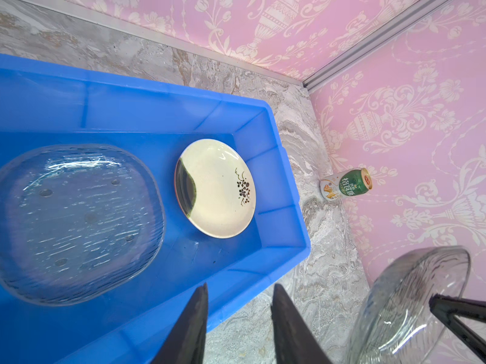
Suppose the picture is rotated 270 degrees counterclockwise. Is the blue plastic bin near (25, 105) then in the bottom or top half?
=> top
If the translucent greyish plate near (73, 224) slid sideways at a constant speed, which way, right or left, would get it out of the photo sooner?
=> left
Should a person facing the camera turn right to look at the translucent greyish plate near (73, 224)?
=> yes
